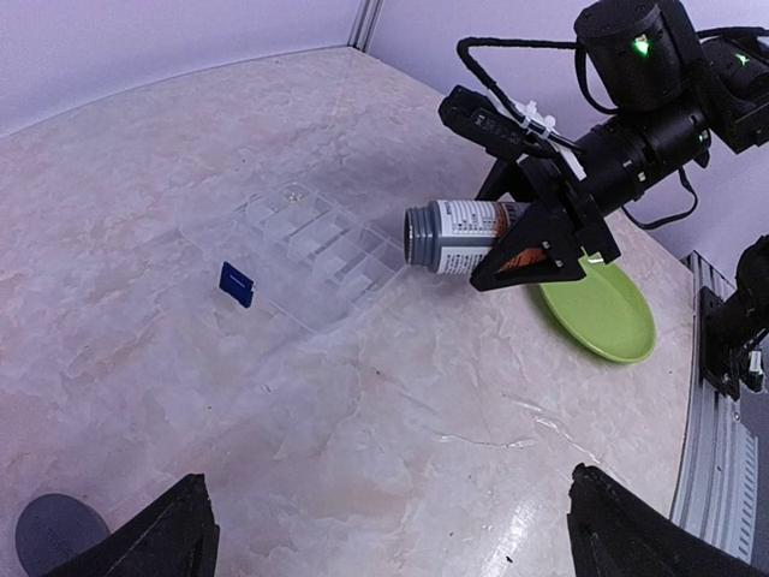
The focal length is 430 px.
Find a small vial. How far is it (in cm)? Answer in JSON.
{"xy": [449, 235], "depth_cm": 27.8}
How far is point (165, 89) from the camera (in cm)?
43.1
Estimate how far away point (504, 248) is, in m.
0.269
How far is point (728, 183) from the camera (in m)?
0.510
